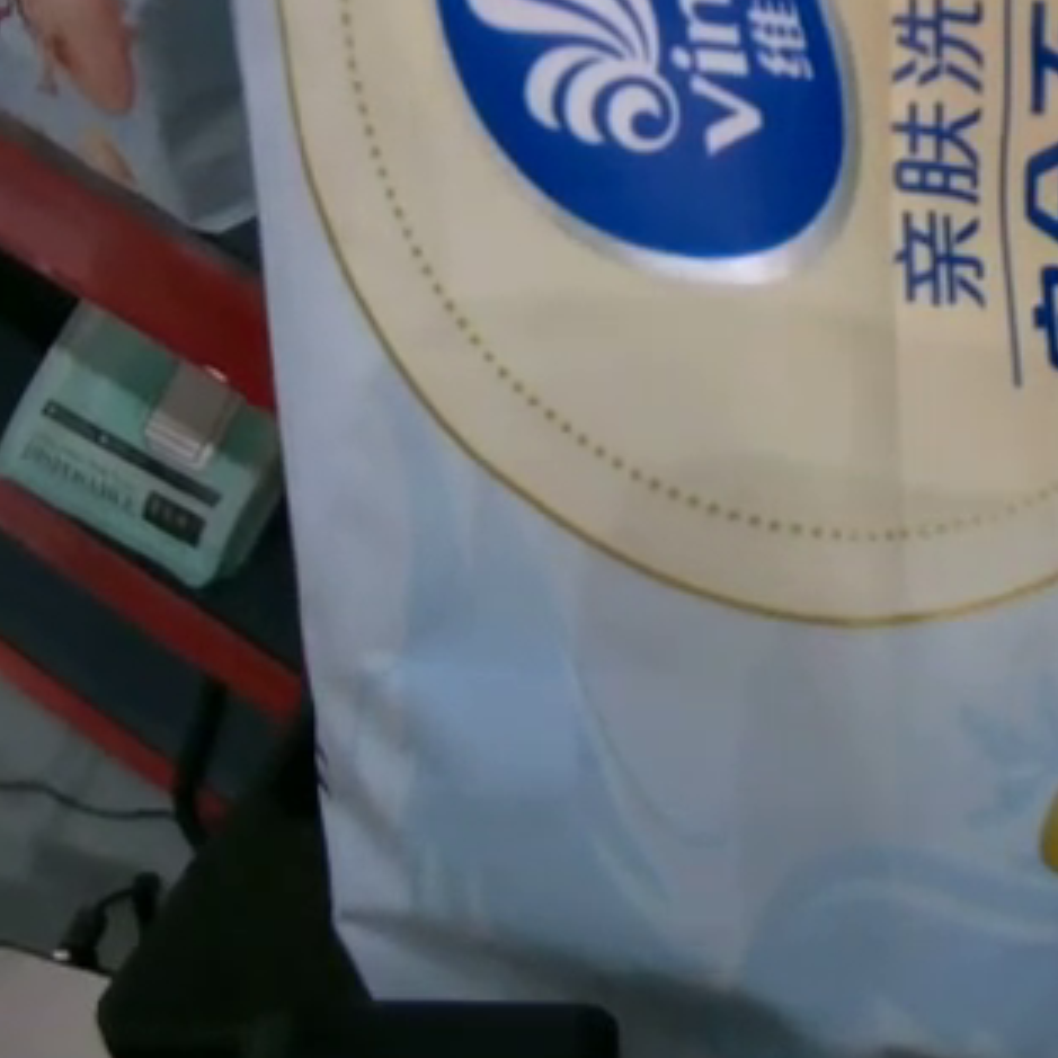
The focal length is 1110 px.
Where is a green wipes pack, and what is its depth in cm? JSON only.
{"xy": [143, 447], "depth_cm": 73.7}
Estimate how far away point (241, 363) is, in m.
0.389
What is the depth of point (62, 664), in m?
1.213
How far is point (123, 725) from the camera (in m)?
1.187
